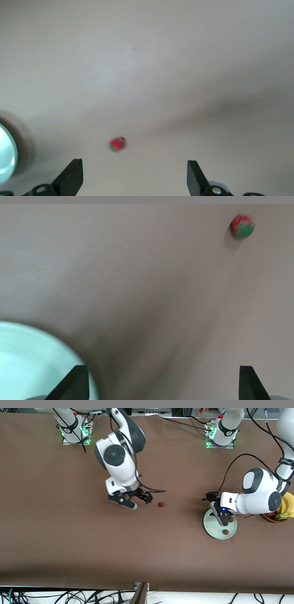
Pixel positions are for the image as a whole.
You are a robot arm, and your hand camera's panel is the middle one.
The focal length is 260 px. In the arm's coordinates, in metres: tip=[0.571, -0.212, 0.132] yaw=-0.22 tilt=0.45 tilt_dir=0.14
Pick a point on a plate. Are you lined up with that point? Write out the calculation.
Plate: at (7, 367)
Going straight down, the gripper lands at: (122, 337)
Gap right in the image ≈ -0.110 m
Gap up in the image ≈ -0.018 m
Image right, in the arm's axes = (cos(yaw), sin(yaw)) = (cos(-0.22), sin(-0.22)) = (0.976, -0.218)
Image up, in the arm's axes = (-sin(yaw), cos(yaw)) = (0.218, 0.976)
Move = gap right × image right + gap up × image up = -0.110 × (0.976, -0.218) + (-0.018) × (0.218, 0.976) = (-0.111, 0.006) m
Target = tip + move = (0.571, -0.212) + (-0.111, 0.006) = (0.460, -0.206) m
Length of the move = √((-0.111)² + 0.006²) = 0.111 m
Lined up (within 0.02 m)? 0.111 ≥ 0.02, so no
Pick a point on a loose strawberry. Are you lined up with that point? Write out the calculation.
Loose strawberry: at (242, 226)
Going straight down, the gripper lands at: (122, 337)
Gap right in the image ≈ 0.165 m
Gap up in the image ≈ 0.140 m
Image right, in the arm's axes = (cos(yaw), sin(yaw)) = (cos(-0.22), sin(-0.22)) = (0.976, -0.218)
Image up, in the arm's axes = (-sin(yaw), cos(yaw)) = (0.218, 0.976)
Move = gap right × image right + gap up × image up = 0.165 × (0.976, -0.218) + 0.140 × (0.218, 0.976) = (0.192, 0.101) m
Target = tip + move = (0.571, -0.212) + (0.192, 0.101) = (0.763, -0.111) m
Length of the move = √(0.192² + 0.101²) = 0.217 m
Lined up (within 0.02 m)? 0.217 ≥ 0.02, so no
